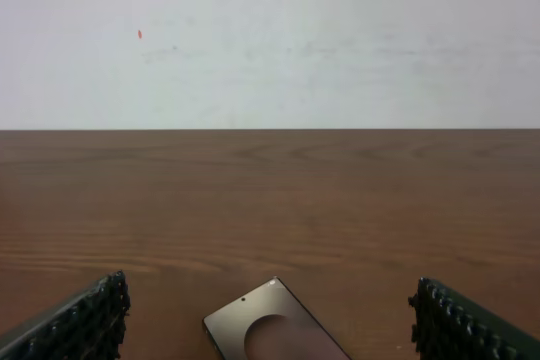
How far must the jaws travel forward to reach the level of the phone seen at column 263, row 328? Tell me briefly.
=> 10.6 cm or so.
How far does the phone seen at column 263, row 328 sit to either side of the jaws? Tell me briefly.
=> Around 1.1 cm to the left.
